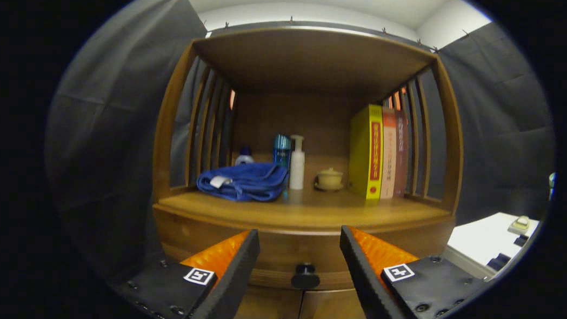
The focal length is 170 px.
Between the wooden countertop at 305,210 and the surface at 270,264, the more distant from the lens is the wooden countertop at 305,210.
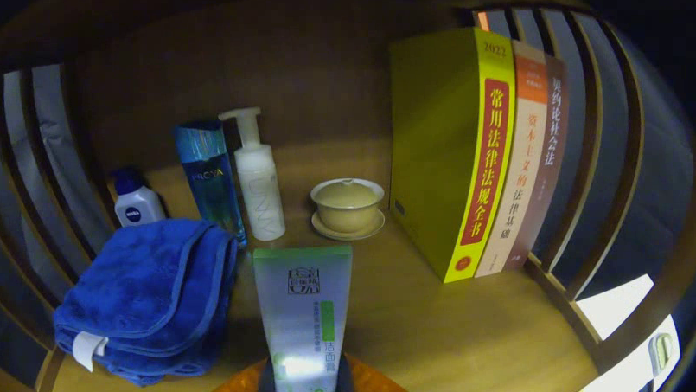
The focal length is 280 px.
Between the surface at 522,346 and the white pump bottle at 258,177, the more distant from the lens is the white pump bottle at 258,177.
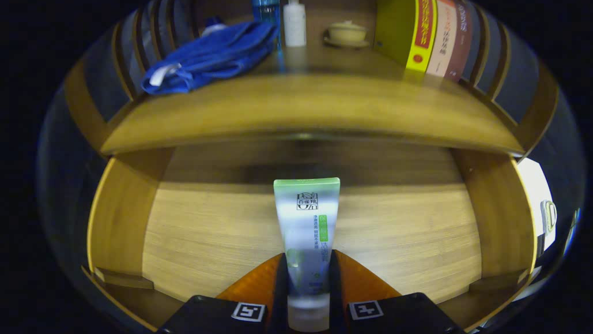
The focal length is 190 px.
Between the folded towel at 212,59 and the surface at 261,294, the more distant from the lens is the folded towel at 212,59.
